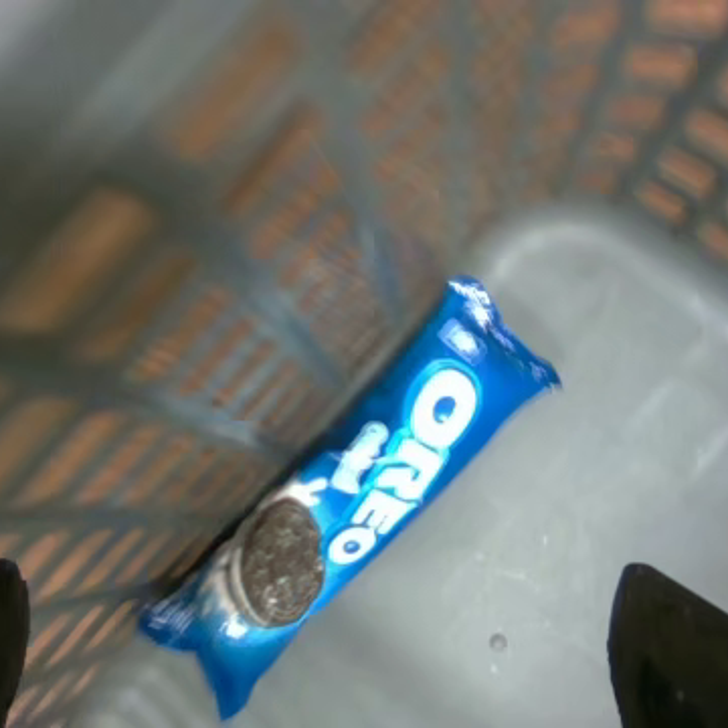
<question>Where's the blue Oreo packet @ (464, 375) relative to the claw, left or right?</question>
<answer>right</answer>
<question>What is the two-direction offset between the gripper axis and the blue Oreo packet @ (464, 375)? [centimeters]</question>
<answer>5.9 centimeters right and 4.4 centimeters down</answer>
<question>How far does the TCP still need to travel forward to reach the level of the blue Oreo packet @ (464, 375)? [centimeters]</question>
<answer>15.8 centimeters</answer>
